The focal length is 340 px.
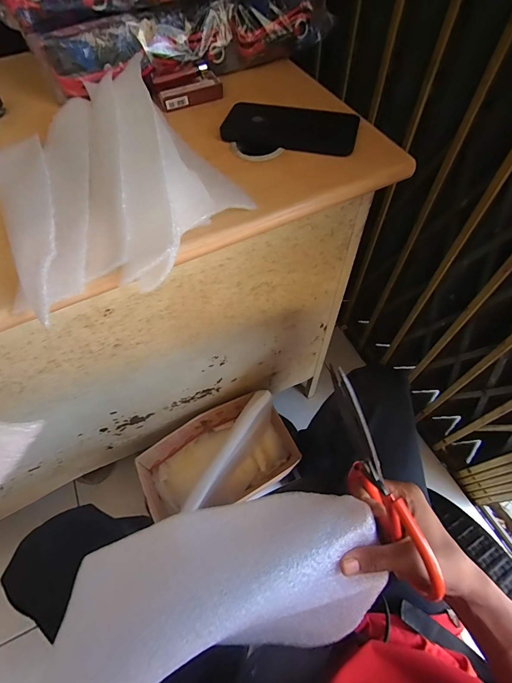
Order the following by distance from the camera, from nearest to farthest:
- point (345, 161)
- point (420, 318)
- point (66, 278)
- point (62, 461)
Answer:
point (66, 278) < point (345, 161) < point (62, 461) < point (420, 318)

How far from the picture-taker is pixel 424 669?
0.377 m

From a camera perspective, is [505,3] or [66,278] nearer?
[66,278]

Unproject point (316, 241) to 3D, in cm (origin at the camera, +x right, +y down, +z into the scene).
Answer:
(8.3, -13.7, 47.0)

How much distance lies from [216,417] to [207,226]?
0.503 m

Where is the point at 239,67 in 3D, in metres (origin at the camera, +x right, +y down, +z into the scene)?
(-0.024, -0.411, 0.516)

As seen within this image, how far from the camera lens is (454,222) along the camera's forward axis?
2.046 ft

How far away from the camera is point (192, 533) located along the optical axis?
32.1cm

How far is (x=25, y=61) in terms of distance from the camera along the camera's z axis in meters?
0.494

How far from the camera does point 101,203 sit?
33.9 centimetres

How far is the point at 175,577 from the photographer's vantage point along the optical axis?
0.293 m

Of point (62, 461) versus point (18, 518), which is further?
point (18, 518)

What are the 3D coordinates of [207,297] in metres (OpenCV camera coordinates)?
(-0.066, -0.061, 0.471)

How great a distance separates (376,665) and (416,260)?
2.234ft

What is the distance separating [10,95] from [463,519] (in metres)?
0.892

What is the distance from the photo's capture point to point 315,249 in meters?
0.484

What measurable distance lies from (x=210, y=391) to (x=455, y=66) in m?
0.696

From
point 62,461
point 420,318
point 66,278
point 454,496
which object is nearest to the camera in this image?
point 66,278

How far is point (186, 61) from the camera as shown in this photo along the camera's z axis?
0.482 m

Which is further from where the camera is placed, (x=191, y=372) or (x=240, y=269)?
(x=191, y=372)

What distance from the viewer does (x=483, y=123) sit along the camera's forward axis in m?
0.513

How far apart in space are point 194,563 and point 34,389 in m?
0.317

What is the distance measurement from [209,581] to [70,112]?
53.5cm
